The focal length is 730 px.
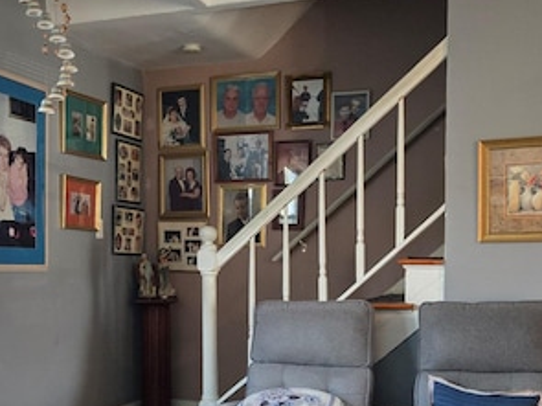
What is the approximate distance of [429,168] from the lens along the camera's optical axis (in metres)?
4.32

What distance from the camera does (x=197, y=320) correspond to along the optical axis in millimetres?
4727

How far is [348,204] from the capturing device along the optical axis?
449 cm

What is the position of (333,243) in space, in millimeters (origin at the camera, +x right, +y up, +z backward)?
(378, -254, -4514)

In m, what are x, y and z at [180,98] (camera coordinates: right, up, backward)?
(-0.58, 0.66, -4.81)

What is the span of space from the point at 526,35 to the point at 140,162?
2.53 m

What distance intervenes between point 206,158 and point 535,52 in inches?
86.4

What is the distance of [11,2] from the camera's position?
3.62m

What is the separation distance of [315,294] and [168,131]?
143 cm

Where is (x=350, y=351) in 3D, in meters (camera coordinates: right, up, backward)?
(0.33, -0.62, -3.01)

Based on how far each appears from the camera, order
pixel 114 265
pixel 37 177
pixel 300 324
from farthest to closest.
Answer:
pixel 114 265 → pixel 37 177 → pixel 300 324

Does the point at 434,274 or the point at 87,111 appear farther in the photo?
the point at 87,111

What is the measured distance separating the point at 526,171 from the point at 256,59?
6.89 feet

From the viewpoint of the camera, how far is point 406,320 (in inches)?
127

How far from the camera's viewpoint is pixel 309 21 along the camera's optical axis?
15.3 feet

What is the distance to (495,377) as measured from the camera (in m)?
2.83

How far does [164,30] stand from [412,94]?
1453 millimetres

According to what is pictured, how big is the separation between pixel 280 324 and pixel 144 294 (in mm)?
1627

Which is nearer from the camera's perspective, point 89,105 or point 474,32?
point 474,32

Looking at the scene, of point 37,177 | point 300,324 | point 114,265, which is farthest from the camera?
point 114,265

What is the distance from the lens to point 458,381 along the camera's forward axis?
2.86 metres

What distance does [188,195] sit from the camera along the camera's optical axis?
187 inches
